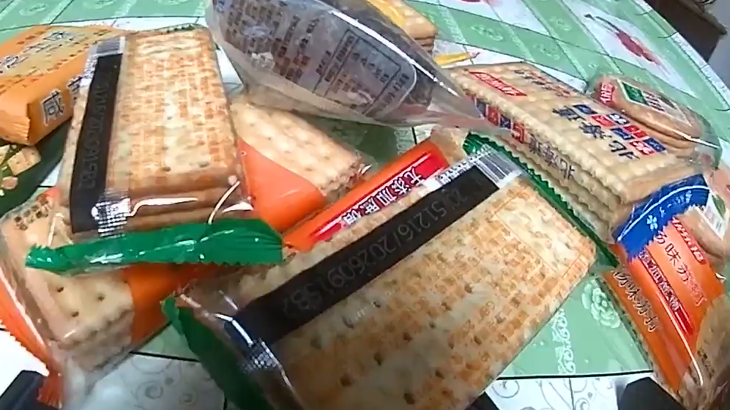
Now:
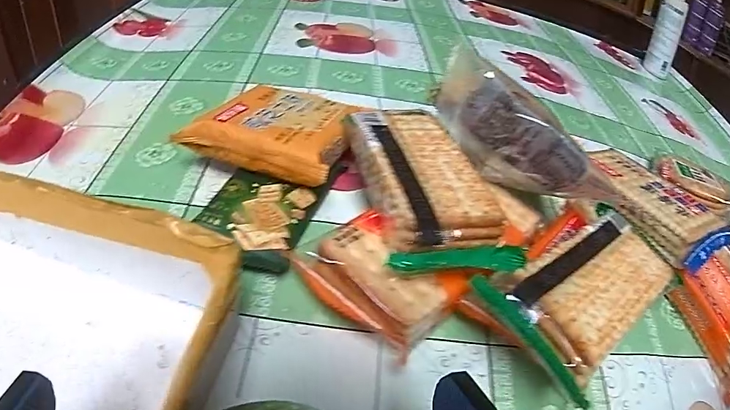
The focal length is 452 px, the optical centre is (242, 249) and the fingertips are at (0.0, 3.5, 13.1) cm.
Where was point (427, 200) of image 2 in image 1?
[107, 156]
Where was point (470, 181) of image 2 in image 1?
[201, 116]
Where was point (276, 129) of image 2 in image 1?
[1, 79]
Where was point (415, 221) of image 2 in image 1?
[69, 193]
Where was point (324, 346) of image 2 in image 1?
out of view
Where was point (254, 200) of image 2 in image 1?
out of view
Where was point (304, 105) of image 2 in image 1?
[64, 42]
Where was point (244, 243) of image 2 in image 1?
out of view
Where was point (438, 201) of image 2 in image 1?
[127, 156]
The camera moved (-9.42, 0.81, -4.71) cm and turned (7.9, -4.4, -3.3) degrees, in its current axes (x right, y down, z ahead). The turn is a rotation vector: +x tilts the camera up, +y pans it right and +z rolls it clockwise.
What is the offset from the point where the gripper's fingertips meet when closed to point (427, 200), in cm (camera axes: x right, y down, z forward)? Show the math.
Match in image 1: (107, 156)
Lens distortion: small
With the camera's turn undone = (107, 156) rotated by (-7.9, 4.4, 3.3) degrees = (150, 214)
Disparity in x = 150 - 427 = -277 px
Pixels from centre = 150 - 242 = -92 px
Depth = (focal length * move right - pixels from centre * move ahead) / disparity = (452 * (-9.42) - (-92) * (-4.71)) / (-277) = (-4257.84 - 433.32) / (-277) = -4691.16 / (-277) = 16.9 cm
Right of the camera: about 7.4 cm
Down from the camera: about -2.0 cm
Offset = (right, down, depth) - fingertips = (7.4, -2.0, 16.9) - (0.0, 3.5, 13.1) = (7.4, -5.5, 3.8) cm
Between the fingers? no
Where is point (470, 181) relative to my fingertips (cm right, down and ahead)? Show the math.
Match in image 1: (201, 116)
Lens distortion: too large to triangulate
Depth: about 16.7 cm
Right of the camera: about 9.4 cm
Down from the camera: about -2.8 cm
Offset = (right, down, depth) - fingertips = (9.4, -2.8, 16.7) - (0.0, 3.5, 13.1) = (9.4, -6.3, 3.6) cm
Between the fingers? no
